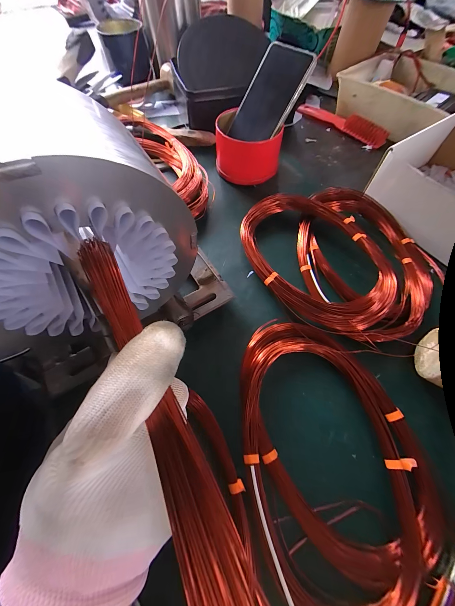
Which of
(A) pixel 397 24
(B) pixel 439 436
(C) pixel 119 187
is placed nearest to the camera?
(C) pixel 119 187

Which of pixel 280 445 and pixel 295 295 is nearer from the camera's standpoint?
pixel 280 445

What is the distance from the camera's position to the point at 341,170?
1.347 ft

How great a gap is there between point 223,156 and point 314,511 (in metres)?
0.447

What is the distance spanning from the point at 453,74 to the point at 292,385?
678 mm

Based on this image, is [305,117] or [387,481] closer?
[387,481]

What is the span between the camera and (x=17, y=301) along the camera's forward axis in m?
0.130

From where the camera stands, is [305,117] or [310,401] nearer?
[310,401]

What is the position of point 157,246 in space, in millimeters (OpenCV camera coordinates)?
(-48, -39, 159)

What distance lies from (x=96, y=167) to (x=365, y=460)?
29.2 cm

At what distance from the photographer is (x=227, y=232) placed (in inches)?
13.31

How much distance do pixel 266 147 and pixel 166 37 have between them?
453 mm

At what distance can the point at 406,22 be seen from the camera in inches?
21.18

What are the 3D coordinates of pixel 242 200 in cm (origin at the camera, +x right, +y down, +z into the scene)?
(2.4, -16.6, 37.5)

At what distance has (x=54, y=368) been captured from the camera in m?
0.221

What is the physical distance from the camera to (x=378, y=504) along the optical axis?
191 millimetres

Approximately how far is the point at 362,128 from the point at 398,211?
9.45 inches

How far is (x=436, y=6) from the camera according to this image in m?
0.735

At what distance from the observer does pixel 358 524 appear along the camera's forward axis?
0.186 meters

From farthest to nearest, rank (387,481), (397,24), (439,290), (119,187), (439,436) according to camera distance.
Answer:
(397,24) → (439,290) → (439,436) → (387,481) → (119,187)

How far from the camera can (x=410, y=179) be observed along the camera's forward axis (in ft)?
0.952

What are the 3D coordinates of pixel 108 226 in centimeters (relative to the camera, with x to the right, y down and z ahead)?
(-6.7, -4.3, 13.1)

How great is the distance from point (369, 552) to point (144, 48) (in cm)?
94.6
